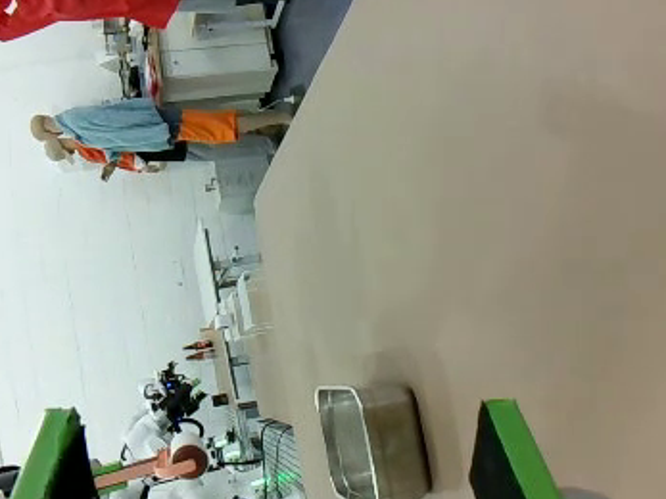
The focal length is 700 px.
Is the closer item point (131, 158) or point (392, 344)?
point (392, 344)

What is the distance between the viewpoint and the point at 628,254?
32.0 cm

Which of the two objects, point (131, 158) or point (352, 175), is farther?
point (131, 158)

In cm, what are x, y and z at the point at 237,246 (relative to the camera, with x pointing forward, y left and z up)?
(482.6, 66.9, 2.0)

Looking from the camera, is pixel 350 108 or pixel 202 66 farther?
pixel 202 66

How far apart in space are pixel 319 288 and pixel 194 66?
132.21 inches

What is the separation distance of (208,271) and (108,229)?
0.74 meters

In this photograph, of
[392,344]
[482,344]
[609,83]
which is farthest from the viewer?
[392,344]

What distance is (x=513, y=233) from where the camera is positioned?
1.397ft

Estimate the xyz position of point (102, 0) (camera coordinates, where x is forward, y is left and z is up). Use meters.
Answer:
(2.052, 0.733, 0.800)

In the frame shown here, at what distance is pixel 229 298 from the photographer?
4587 millimetres

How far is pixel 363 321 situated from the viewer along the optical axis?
29.55 inches

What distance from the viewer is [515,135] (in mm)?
406

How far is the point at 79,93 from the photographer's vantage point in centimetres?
460.6

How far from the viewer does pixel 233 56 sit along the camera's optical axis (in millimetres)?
4031

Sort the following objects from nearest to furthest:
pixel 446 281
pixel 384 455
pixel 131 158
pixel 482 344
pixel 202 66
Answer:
pixel 482 344 < pixel 446 281 < pixel 384 455 < pixel 202 66 < pixel 131 158

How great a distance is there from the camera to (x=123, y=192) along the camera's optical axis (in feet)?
15.11

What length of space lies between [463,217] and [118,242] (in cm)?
432.9

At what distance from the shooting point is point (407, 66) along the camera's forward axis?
1.768 feet

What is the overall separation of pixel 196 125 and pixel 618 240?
160.87 inches

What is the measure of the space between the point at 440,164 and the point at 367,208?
17.9 cm

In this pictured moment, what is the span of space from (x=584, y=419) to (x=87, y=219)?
14.762 feet

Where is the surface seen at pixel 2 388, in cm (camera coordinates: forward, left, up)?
(409.1, 212.5, -91.0)
